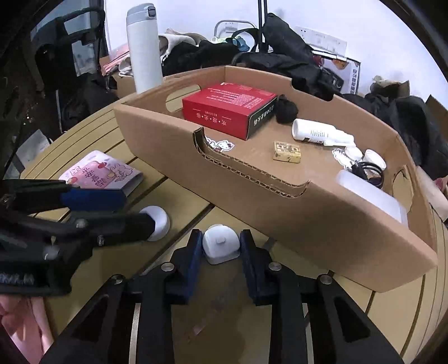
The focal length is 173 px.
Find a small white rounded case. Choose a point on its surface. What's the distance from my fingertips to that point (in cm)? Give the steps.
Where the fingertips would meet: at (222, 237), depth: about 12.9 cm
Small white rounded case: at (220, 244), depth: about 11.1 cm
Forward = object depth - fingertip depth = 11.1 - 12.9 = -1.8 cm
Right of the fingertips: about -0.1 cm
Down from the fingertips: about 0.0 cm
Straight-line distance = sqrt(forward^2 + right^2 + down^2) = sqrt((-1.8)^2 + (-0.1)^2 + 0.0^2) = 1.8 cm
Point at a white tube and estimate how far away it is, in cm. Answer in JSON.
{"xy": [316, 132], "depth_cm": 17.7}
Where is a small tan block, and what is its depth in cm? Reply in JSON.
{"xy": [287, 152], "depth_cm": 17.5}
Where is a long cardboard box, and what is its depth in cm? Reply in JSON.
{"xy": [279, 202], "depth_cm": 9.1}
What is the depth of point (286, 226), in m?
0.103
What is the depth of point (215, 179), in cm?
11.5
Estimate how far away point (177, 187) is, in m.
0.158
